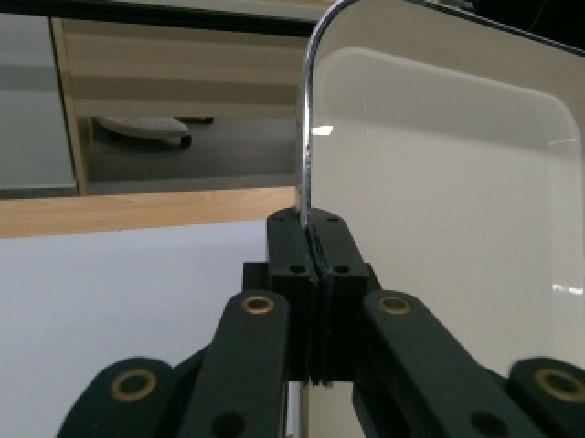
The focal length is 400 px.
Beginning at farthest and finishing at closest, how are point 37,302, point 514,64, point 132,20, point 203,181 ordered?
1. point 203,181
2. point 132,20
3. point 37,302
4. point 514,64

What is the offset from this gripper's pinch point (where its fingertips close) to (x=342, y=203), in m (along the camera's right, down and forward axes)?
(0.019, -0.014, 0.044)

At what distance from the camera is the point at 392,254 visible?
16.5 centimetres

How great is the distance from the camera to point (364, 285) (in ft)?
0.262

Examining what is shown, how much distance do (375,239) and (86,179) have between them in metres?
1.470

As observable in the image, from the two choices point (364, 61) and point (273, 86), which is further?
point (273, 86)

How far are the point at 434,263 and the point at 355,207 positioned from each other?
0.044m

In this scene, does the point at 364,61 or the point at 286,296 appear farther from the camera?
the point at 364,61

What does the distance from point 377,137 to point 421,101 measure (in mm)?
34

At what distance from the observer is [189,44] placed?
1214 millimetres

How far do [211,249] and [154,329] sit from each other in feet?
0.329

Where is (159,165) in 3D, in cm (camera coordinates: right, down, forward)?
(-56.6, -23.0, 165.2)

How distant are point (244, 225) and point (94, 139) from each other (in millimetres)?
1622

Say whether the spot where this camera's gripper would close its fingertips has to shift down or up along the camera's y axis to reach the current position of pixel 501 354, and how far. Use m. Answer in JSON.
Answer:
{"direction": "down", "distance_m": 0.052}

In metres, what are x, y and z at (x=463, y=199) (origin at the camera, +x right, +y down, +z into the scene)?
(0.078, -0.009, 0.187)

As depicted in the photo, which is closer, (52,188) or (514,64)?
(514,64)

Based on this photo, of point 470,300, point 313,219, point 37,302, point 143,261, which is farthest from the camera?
point 143,261

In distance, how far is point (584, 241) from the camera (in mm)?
208

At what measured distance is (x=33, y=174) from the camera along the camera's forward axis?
1.224 m

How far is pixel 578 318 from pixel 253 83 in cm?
130.2

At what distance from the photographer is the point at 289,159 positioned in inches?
75.80

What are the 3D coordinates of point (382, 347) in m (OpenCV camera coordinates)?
(0.014, 0.021, 0.065)

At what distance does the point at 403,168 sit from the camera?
0.177 meters

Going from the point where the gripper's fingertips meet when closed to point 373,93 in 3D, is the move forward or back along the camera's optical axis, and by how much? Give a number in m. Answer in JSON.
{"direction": "forward", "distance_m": 0.066}

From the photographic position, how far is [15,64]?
1.042 meters

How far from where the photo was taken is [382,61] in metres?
0.186

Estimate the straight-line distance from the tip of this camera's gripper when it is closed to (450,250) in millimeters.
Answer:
94
